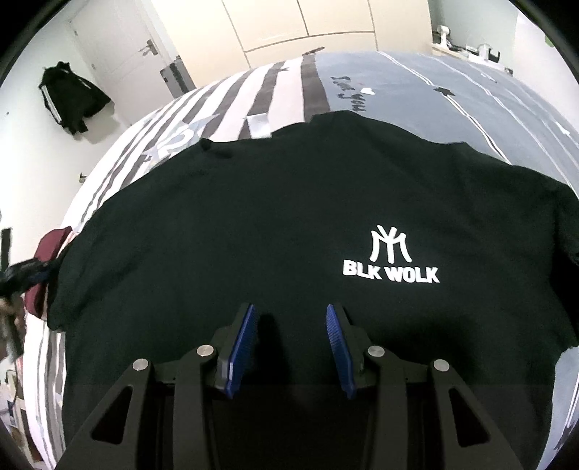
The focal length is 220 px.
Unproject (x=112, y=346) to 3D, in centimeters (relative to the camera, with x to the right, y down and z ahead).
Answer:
(-16.5, 8.9, 14.5)

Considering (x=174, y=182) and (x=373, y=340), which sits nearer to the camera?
(x=373, y=340)

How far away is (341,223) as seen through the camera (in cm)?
16.4

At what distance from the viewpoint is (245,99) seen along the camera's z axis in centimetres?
39.3

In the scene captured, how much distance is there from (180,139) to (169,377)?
45.1 centimetres

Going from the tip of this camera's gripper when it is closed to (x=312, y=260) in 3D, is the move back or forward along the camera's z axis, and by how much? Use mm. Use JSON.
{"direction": "forward", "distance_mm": 24}

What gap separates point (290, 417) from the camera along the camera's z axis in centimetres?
9.8

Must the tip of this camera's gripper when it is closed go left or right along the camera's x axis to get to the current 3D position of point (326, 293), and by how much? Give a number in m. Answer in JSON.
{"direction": "right", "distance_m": 0.022}

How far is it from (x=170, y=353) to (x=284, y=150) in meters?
0.224

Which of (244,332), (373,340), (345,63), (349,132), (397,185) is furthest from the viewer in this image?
(345,63)

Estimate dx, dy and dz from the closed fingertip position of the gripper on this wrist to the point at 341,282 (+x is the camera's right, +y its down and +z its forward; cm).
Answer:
(3.2, -1.6, 1.1)

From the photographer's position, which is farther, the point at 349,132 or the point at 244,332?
the point at 349,132

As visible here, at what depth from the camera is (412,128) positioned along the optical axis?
221mm

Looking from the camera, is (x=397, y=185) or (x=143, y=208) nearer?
(x=397, y=185)

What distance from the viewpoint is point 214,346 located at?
0.084 m

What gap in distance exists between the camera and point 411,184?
167 mm

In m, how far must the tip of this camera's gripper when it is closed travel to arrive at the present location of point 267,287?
0.030

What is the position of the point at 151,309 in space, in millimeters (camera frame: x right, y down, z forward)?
(-117, 50, 159)

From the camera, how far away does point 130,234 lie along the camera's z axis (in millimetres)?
218

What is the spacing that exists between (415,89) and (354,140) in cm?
25.6

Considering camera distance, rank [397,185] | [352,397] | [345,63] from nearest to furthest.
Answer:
1. [352,397]
2. [397,185]
3. [345,63]

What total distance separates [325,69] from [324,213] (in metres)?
0.479

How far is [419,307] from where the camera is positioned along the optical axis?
118 millimetres

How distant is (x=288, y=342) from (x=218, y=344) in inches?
2.13

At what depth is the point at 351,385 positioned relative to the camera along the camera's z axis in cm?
6.5

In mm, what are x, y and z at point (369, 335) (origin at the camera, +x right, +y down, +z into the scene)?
(47, 49, 118)

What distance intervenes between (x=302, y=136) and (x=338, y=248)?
0.517ft
